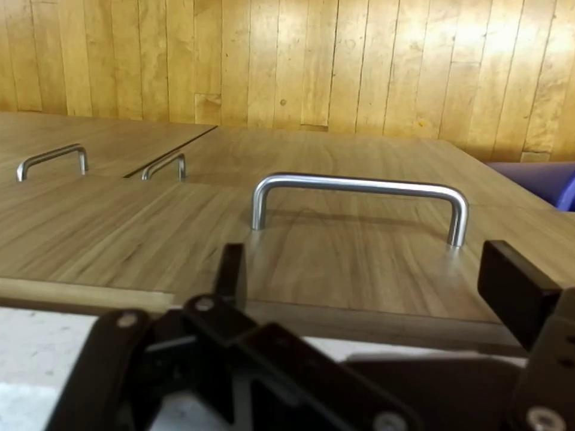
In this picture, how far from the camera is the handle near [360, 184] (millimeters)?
roughly 225mm
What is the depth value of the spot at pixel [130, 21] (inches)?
roughly 35.3in
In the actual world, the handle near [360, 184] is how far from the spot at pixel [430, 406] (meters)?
roughly 0.154m
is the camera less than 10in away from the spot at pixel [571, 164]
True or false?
false
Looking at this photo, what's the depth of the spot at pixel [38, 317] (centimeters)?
roughly 15.3cm
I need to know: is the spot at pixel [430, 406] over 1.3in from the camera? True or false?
true
